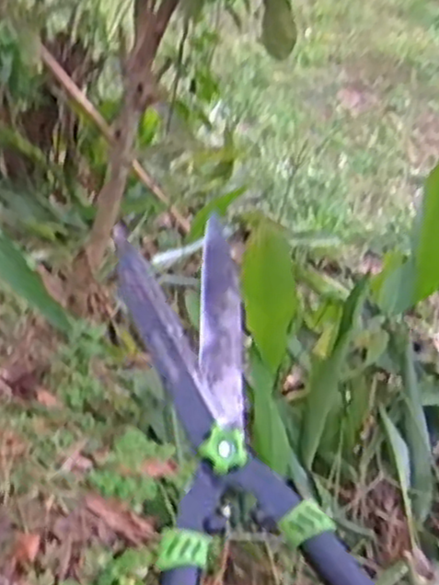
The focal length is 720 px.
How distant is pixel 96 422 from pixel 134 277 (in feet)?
4.353

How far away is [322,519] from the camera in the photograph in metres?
0.536

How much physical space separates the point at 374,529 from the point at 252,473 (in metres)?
1.359

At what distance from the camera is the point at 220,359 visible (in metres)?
0.585

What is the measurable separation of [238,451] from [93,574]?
3.396 feet

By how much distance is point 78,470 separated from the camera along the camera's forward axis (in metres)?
1.653

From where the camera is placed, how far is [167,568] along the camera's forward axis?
0.509m

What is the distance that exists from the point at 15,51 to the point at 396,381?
1.665 metres

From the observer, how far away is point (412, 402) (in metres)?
1.867

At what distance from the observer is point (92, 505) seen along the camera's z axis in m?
1.566

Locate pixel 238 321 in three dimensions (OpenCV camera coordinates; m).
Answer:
(0.015, 0.025, 0.598)

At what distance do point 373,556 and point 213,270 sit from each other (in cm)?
136.8

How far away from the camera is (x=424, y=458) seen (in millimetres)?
1801

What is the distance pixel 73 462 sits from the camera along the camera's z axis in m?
1.668

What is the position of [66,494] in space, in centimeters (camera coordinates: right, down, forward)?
(-34.3, 45.5, 156.6)

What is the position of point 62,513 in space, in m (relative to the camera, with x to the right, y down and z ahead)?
(-0.344, 0.484, 1.520)

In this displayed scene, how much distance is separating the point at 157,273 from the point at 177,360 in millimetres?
2280

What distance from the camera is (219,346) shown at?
589mm
